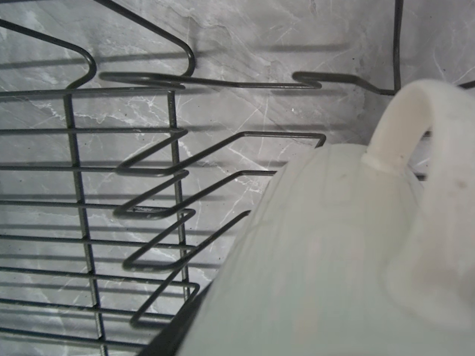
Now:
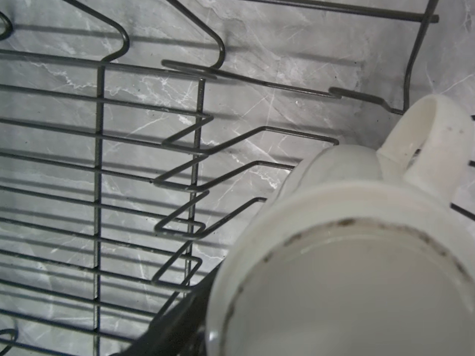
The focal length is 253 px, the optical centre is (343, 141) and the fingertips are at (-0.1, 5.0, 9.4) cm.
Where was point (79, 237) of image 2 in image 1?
[74, 277]
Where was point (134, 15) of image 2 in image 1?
[111, 35]
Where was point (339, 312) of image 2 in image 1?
out of view
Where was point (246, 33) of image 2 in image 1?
[231, 40]
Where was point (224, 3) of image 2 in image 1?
[202, 9]
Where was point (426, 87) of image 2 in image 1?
[436, 76]
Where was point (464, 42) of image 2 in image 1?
out of view
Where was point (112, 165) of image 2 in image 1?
[105, 197]
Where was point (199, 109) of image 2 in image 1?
[172, 124]
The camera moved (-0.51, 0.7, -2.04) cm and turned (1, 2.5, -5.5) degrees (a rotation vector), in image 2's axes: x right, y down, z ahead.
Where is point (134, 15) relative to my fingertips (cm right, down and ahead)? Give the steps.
Same point in image 1: (111, 35)
Lens distortion: small
Corrected for the turn = (111, 35) rotated by (-1, -2.5, 5.5) degrees = (103, 13)
Parallax in x = 103 − 134 = -31 px
Pixels from centre = 103 − 343 = -240 px
Depth = (focal length × move right − pixels from centre × move ahead) ÷ parallax = (253 × (-0.51) − (-240) × (-2.04)) ÷ (-31) = (-129.03 − 489.6) ÷ (-31) = -618.63 ÷ (-31) = 20.0 cm
Right of the camera ≈ -16.7 cm
Down from the camera ≈ -9.4 cm
From the fingertips = (right, down, depth) − fingertips = (-16.7, -9.4, 20.0) − (-0.1, 5.0, 9.4) = (-16.6, -14.4, 10.6) cm
If I closed now, would that point be between the fingertips? no
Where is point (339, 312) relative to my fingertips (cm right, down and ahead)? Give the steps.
Same point in image 1: out of view, so can't triangulate
Estimated depth ≈ 6.3 cm
Right of the camera ≈ -0.1 cm
Down from the camera ≈ 4.0 cm
From the fingertips = (right, down, depth) − fingertips = (-0.1, 4.0, 6.3) − (-0.1, 5.0, 9.4) = (0.0, -1.0, -3.1) cm
If I closed now, would that point be between the fingertips? no
